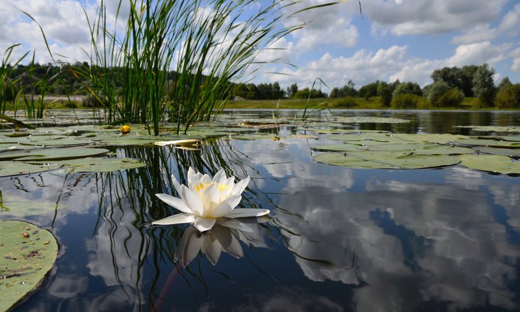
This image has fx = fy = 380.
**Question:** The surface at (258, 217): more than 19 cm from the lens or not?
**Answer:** Yep.

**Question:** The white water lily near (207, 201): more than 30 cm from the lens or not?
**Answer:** Yep.

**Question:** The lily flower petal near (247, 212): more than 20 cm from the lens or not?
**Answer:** Yep.

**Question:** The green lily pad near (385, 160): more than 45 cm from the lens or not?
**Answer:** Yep.

